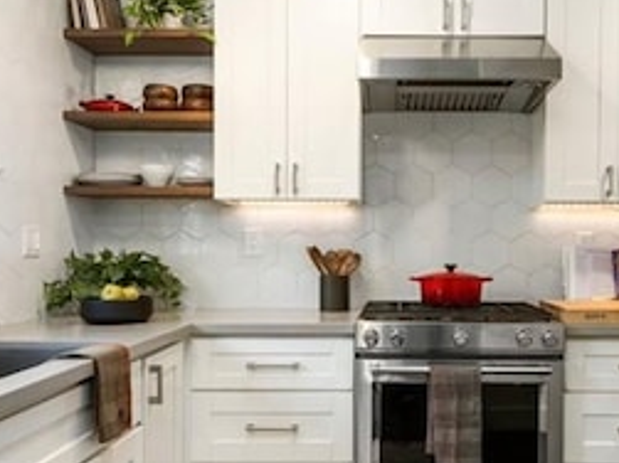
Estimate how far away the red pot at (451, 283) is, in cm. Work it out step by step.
Opposite edges: (410, 278), (491, 280)
Physical size ≈ 32.9 cm
Size in pixels = √((491 - 410)² + (280 - 278)²) = 81 px
Focal length ≈ 740 px
Distance = focal length · physical size / size in pixels = 740 · 32.9 / 81 = 300.6 cm
